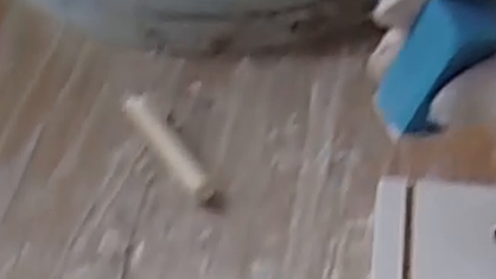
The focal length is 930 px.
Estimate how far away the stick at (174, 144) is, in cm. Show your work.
Opposite edges: (130, 94), (209, 203)
True size ≈ 6.9 cm
Size in pixels = √((209 − 130)² + (203 − 94)²) = 135 px
Depth = focal length × true size / size in pixels = 930 × 6.9 / 135 = 47.5 cm
